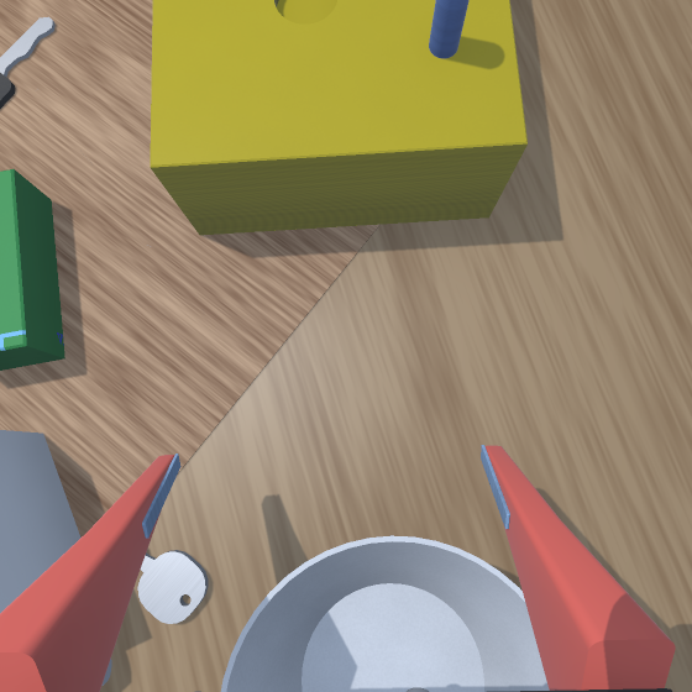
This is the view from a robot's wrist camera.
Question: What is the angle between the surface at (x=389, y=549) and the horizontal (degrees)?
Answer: 62 degrees

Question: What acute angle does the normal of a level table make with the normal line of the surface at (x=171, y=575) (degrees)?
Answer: 0 degrees

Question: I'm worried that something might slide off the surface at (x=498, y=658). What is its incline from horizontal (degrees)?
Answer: 61 degrees

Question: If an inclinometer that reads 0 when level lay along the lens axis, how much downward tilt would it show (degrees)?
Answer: 79 degrees

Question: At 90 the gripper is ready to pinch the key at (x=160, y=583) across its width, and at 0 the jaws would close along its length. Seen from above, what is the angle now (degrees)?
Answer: 41 degrees

